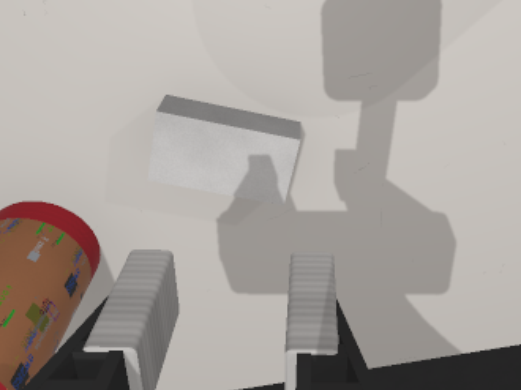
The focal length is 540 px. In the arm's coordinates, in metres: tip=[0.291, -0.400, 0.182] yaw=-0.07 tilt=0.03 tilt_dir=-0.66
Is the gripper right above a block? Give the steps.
Block: pixel (223, 150)
Where the gripper would land: (266, 72)
Error right in the image ≈ -0.018 m
Error up in the image ≈ -0.030 m
Image right, in the arm's axes = (cos(yaw), sin(yaw)) = (cos(-0.07), sin(-0.07)) = (0.998, -0.070)
Image up, in the arm's axes = (-sin(yaw), cos(yaw)) = (0.070, 0.998)
Move = error right * image right + error up * image up = -0.018 * (0.998, -0.070) + (-0.030) * (0.070, 0.998) = (-0.020, -0.029) m
New position = tip + move = (0.291, -0.400) + (-0.020, -0.029) = (0.271, -0.429) m
Length of the move = sqrt((-0.020)^2 + (-0.029)^2) = 0.035 m
Lined up (within 0.02 m)? 0.035 >= 0.02, so no
